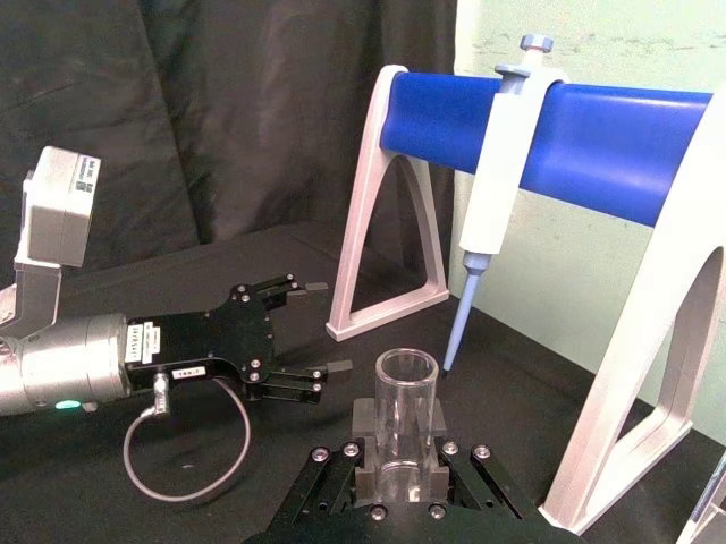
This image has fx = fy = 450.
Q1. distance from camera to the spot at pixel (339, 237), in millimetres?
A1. 737 millimetres

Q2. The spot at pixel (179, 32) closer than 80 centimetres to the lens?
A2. yes

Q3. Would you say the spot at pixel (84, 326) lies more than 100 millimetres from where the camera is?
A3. yes

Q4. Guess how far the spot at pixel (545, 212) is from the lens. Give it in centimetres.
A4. 76.0 centimetres

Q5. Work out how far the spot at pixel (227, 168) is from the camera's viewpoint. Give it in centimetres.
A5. 70.8 centimetres

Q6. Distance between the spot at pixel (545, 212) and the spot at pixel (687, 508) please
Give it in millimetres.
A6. 524 millimetres

